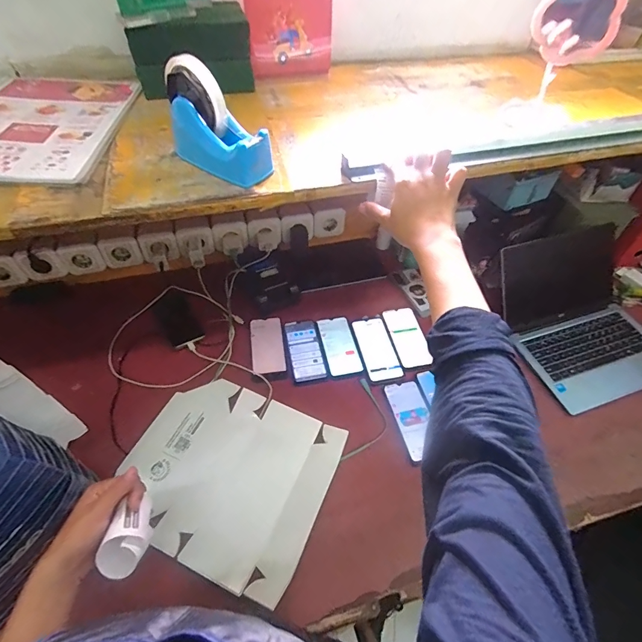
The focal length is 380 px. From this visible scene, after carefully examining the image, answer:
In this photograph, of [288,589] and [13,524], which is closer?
[13,524]

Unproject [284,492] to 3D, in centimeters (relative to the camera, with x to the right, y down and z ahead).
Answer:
(-6.2, 29.1, 64.2)

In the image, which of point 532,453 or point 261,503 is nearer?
point 532,453

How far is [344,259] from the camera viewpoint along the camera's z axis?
1.06 metres

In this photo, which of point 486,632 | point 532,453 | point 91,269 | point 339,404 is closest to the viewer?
point 486,632

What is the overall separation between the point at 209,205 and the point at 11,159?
0.28 meters

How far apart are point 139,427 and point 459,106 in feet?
2.66

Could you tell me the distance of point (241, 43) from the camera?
606mm

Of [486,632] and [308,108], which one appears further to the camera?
[308,108]

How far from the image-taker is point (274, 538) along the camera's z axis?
59.3 cm

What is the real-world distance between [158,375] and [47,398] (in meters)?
0.25

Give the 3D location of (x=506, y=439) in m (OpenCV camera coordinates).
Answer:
(0.133, 0.085, 0.272)

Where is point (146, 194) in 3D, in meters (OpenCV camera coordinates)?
(-0.211, -0.153, 0.457)

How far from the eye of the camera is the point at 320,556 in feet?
1.89

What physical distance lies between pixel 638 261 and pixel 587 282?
0.953 feet

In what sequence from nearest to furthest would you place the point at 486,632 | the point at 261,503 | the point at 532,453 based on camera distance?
the point at 486,632
the point at 532,453
the point at 261,503

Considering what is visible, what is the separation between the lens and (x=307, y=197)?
0.49 metres

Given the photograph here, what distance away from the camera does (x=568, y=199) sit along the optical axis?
3.174ft

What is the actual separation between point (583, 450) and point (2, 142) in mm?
1086

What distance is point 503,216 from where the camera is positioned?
947 mm

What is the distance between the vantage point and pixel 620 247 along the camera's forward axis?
1.01m

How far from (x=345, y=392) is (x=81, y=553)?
1.608 feet

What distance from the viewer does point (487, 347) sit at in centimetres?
32.5
